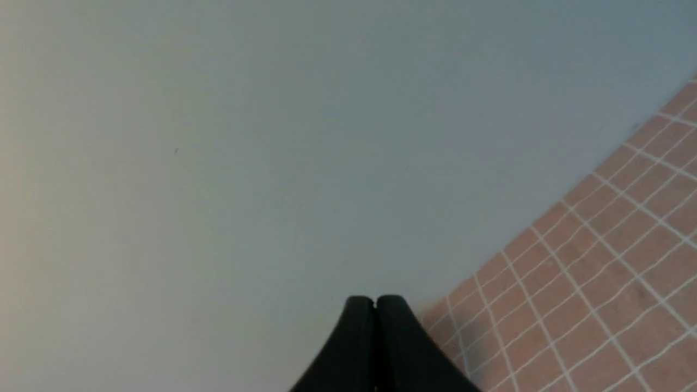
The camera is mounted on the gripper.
Q1. Checking: how far is the spot at [56, 307] from my camera right now, in metres? Number only.
A1. 0.719

Q2. the camera and the spot at [96, 357] more than 2 m apart? Answer yes or no.
A2. No

Q3. Work out how far the spot at [519, 37] is from the camera's viewpoint. In metres, please. Number only.
A3. 0.556

Q4. What's the difference between how far the spot at [262, 165] is and how far the spot at [518, 326] is from the camera, in metres? Number only.
A4. 0.115

Q5. please estimate depth for the spot at [587, 37]
In metres, please. Number only.
A5. 0.553

Q6. Along the viewing direction, how far away is the spot at [94, 137], in metres? Number only.
A6. 0.621

